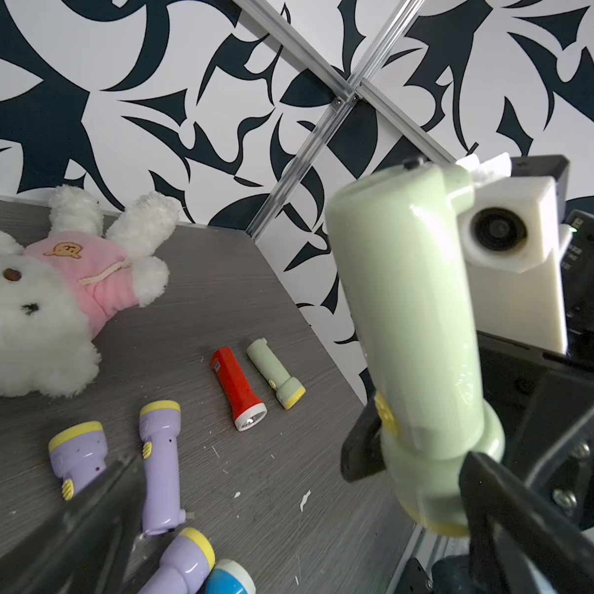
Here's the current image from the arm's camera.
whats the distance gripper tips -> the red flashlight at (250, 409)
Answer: 15.8 in from the fingertips.
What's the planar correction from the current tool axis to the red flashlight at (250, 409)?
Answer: You'd move 2.6 in to the left and 10.8 in down.
